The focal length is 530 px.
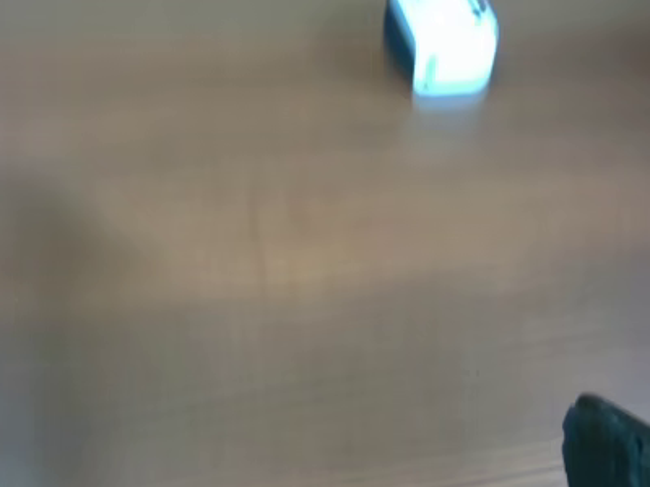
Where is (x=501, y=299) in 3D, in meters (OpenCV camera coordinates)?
(0.116, 0.037, 0.355)

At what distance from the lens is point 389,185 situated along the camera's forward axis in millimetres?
427

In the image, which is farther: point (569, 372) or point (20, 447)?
point (569, 372)

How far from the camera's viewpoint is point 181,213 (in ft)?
1.242

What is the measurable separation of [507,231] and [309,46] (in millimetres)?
318

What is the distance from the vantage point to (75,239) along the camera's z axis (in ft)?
1.150

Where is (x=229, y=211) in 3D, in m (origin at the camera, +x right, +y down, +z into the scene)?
(-0.070, -0.023, 0.386)

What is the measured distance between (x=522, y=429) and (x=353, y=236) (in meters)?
0.164

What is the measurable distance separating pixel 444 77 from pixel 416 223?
216 mm

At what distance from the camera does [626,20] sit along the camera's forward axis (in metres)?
0.733

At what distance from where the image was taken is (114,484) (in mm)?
244

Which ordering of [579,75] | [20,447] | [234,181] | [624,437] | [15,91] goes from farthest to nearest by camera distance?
[579,75], [15,91], [234,181], [20,447], [624,437]

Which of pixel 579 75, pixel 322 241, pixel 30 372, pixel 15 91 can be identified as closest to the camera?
pixel 30 372

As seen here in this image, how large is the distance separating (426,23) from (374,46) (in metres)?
0.103

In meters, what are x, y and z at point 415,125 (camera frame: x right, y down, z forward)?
(0.083, -0.109, 0.494)

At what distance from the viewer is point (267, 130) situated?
464 millimetres

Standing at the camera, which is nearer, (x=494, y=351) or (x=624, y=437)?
(x=624, y=437)

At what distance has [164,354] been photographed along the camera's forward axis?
296 mm

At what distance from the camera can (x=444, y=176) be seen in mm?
444

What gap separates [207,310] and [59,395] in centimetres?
9.4

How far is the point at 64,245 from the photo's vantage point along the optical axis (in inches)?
13.57

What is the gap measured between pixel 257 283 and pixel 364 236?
89 mm

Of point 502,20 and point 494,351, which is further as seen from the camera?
point 502,20
